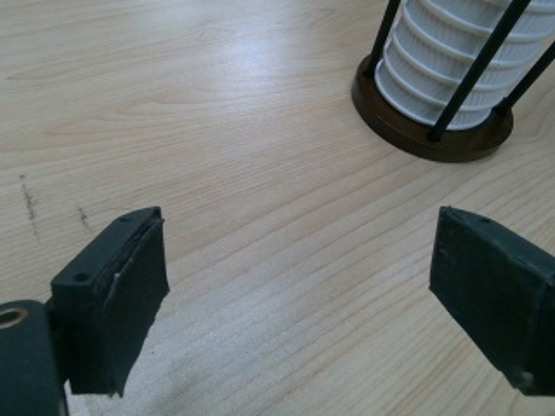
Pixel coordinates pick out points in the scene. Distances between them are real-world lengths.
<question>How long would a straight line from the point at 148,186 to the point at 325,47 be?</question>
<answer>About 7.1 inches</answer>
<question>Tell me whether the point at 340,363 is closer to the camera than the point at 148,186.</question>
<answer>Yep</answer>
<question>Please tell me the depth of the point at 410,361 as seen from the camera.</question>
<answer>About 6.4 inches</answer>
